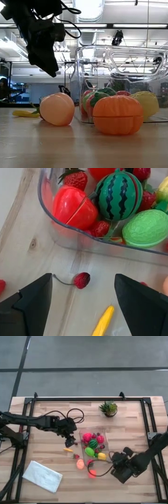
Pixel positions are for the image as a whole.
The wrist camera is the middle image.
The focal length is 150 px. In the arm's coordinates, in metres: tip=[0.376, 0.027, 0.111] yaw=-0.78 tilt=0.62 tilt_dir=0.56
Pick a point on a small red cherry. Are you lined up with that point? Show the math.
Small red cherry: at (82, 280)
Spot straight below the gripper: (65, 285)
Offset right in the image ≈ 0.019 m
Offset up in the image ≈ 0.006 m
Image right, in the arm's axes = (cos(yaw), sin(yaw)) = (cos(-0.78), sin(-0.78)) = (0.711, -0.703)
Image up, in the arm's axes = (-sin(yaw), cos(yaw)) = (0.703, 0.711)
Move = offset right · image right + offset up · image up = 0.019 · (0.711, -0.703) + 0.006 · (0.703, 0.711) = (0.018, -0.009) m
Target = tip + move = (0.376, 0.027) + (0.018, -0.009) = (0.394, 0.018) m
Length of the move = √(0.018² + (-0.009)²) = 0.02012 m
Lined up (within 0.02 m)? 0.02012 ≥ 0.02, so no
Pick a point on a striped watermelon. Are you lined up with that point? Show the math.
Striped watermelon: at (118, 196)
Spot straight below the gripper: (65, 285)
Offset right in the image ≈ 0.053 m
Offset up in the image ≈ 0.100 m
Image right, in the arm's axes = (cos(yaw), sin(yaw)) = (cos(-0.78), sin(-0.78)) = (0.711, -0.703)
Image up, in the arm's axes = (-sin(yaw), cos(yaw)) = (0.703, 0.711)
Move = offset right · image right + offset up · image up = 0.053 · (0.711, -0.703) + 0.100 · (0.703, 0.711) = (0.108, 0.034) m
Target = tip + move = (0.376, 0.027) + (0.108, 0.034) = (0.484, 0.061) m
Length of the move = √(0.108² + 0.034²) = 0.113 m
Lined up (within 0.02 m)? 0.113 ≥ 0.02, so no
